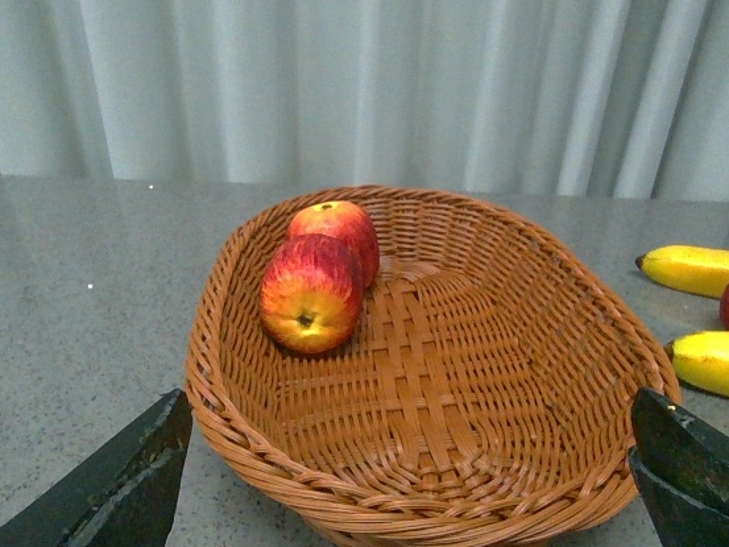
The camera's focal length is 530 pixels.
Query: Please determine how far apart the point at <576, 348> and the point at <351, 0> are. (in m) Digits only.
Result: 0.460
Query: Can you tell how much farther the camera is from the point at <665, 175> than from the point at <576, 348>, in m? Digits only.
Result: 0.384
Query: Which one is farther, camera-wise: the point at <351, 0> or the point at <20, 261>?
Result: point at <351, 0>
Query: Need to know the nearer one: the point at <318, 374> or the point at <210, 16>.
Result: point at <318, 374>
Query: the depth at the point at <397, 224>, in m? Digits only.
Result: 0.460
Query: Distance between the point at <318, 374> and the point at <397, 224> please
(in m) Digits only.
Result: 0.185
